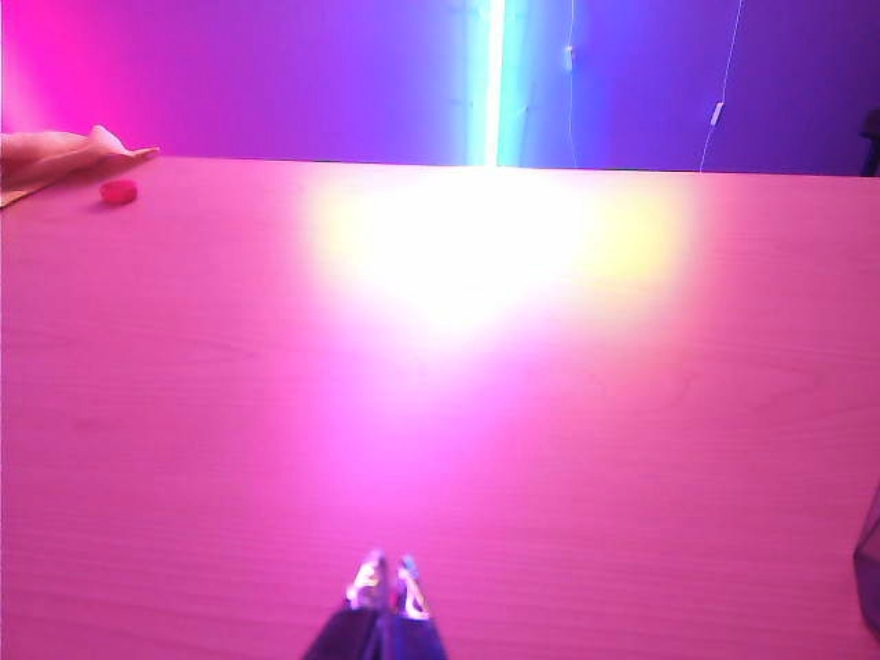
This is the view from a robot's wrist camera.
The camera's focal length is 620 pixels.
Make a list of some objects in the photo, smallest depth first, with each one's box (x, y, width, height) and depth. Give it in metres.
red bottle cap: [99, 180, 39, 25], 0.603 m
crumpled cloth: [0, 125, 158, 83], 0.633 m
neon tube light: [484, 0, 22, 166], 1.785 m

